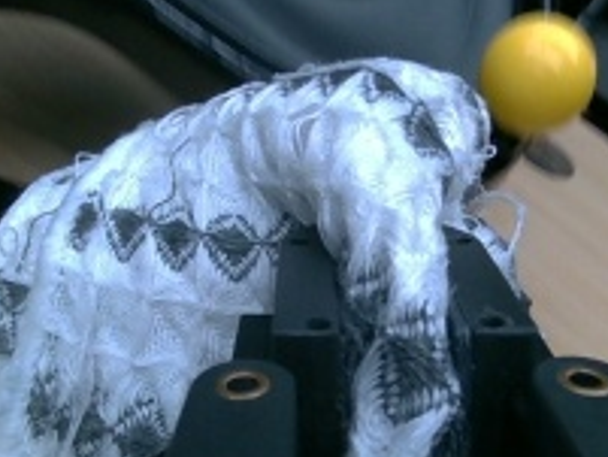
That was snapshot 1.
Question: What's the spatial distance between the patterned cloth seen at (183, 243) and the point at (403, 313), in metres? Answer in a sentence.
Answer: The 3D distance between the patterned cloth seen at (183, 243) and the point at (403, 313) comes to 0.036 m.

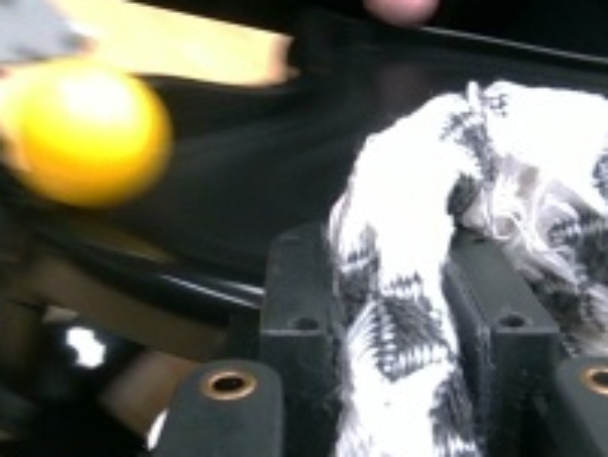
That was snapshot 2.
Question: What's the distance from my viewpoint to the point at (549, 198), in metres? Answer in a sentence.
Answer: Measured from the camera, the point at (549, 198) is 0.096 m away.

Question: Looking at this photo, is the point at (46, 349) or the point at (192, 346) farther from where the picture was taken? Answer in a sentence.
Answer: Between the point at (46, 349) and the point at (192, 346), the one lying at greater depth is the point at (46, 349).

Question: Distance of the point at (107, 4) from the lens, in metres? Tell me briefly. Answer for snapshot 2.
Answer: The point at (107, 4) is at a depth of 0.474 m.

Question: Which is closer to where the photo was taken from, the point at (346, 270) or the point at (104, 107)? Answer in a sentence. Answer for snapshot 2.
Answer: Of the point at (346, 270) and the point at (104, 107), the shallower in depth is the point at (346, 270).

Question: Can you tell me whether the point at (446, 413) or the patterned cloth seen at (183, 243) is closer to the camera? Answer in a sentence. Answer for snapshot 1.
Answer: When the point at (446, 413) and the patterned cloth seen at (183, 243) are compared by distance to the camera, the closer is the point at (446, 413).

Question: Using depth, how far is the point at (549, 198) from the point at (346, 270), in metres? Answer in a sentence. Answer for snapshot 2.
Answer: The distance separating the point at (549, 198) and the point at (346, 270) is roughly 0.033 m.

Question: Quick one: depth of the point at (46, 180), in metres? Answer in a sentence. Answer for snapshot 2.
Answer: The camera sees the point at (46, 180) at a depth of 0.145 m.

